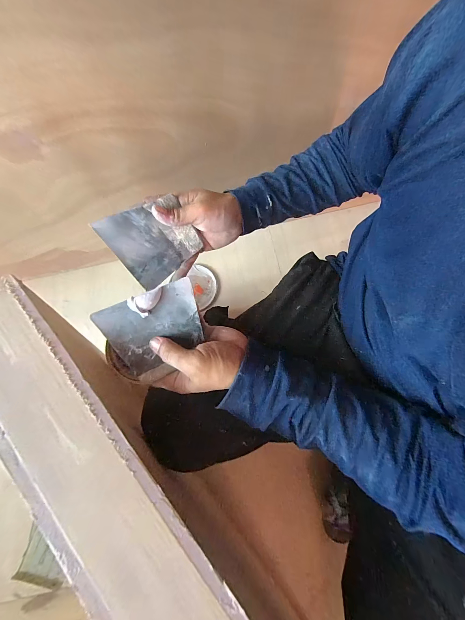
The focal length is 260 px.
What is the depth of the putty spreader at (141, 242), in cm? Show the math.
Endpoints: (106, 217), (162, 283)
True size: about 11.4 cm
Apparent size = sqrt((162 - 106)^2 + (283 - 217)^2) = 87 px
Depth = focal length * true size / apparent size = 260 * 11.4 / 87 = 34.1 cm
